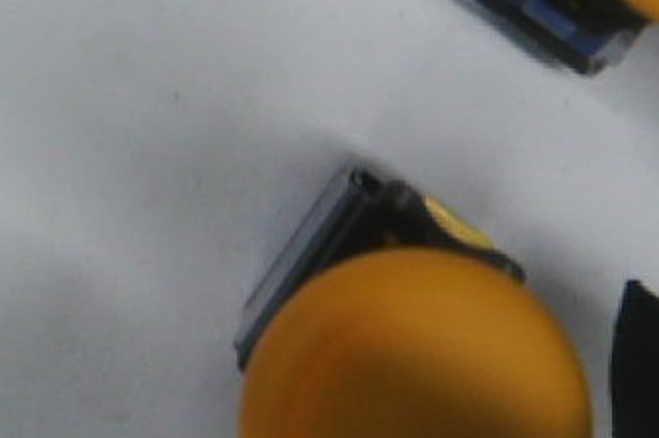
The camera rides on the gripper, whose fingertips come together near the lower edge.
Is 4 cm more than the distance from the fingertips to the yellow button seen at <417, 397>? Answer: Yes.
